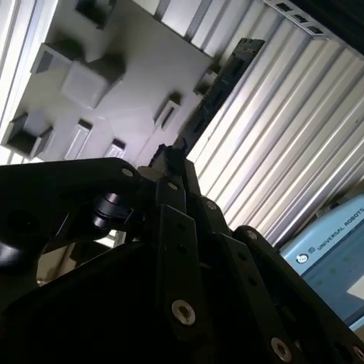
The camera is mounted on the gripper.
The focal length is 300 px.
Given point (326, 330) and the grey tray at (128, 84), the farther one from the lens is the grey tray at (128, 84).
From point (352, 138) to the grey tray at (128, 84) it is 29.2 cm.
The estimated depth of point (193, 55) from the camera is 33.5 cm.
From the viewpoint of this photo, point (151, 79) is 34.3 cm away.
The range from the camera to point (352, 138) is 39.7 cm.
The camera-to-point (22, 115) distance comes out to 34.3 cm.
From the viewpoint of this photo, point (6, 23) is 31.2 cm away.
